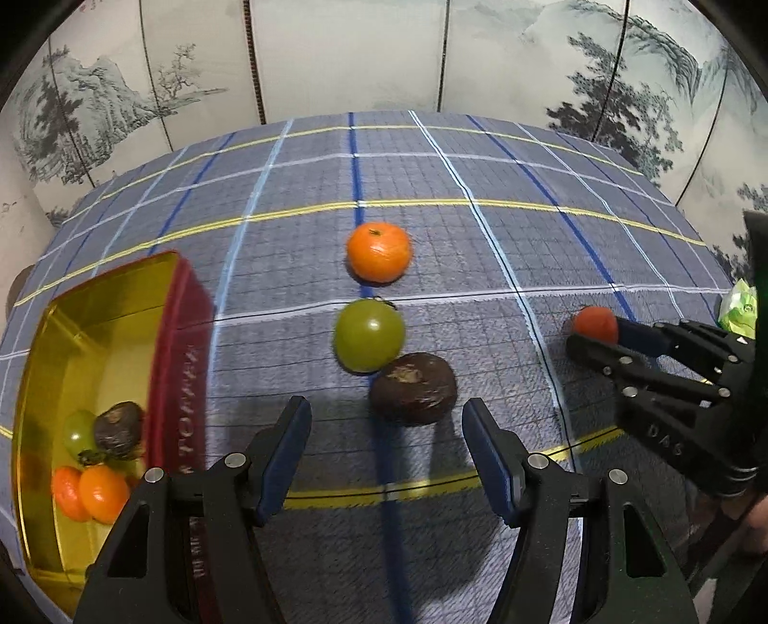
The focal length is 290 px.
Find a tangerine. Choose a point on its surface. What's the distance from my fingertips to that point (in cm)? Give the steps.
Where the fingertips would meet: pixel (384, 401), depth ≈ 13.1 cm
Tangerine: pixel (379, 254), depth ≈ 16.8 cm
Forward = object depth - fingertip depth = 16.8 - 13.1 = 3.7 cm
Right of the fingertips ≈ -0.3 cm
Down from the fingertips ≈ -7.6 cm
Straight-line distance = √(forward² + right² + down²) = √(3.7² + (-0.3)² + (-7.6)²) = 8.5 cm
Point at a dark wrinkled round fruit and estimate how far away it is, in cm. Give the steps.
Pixel: (414, 390)
Edges: (369, 391), (456, 386)
Size in the image = √((456 - 369)² + (391 - 386)²) = 87 px
Real size ≈ 3.9 cm
Distance = focal length · real size / size in the image = 290 · 3.9 / 87 = 13.0 cm
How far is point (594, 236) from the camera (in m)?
0.234
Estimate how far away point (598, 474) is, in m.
0.118
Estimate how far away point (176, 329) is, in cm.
12.1
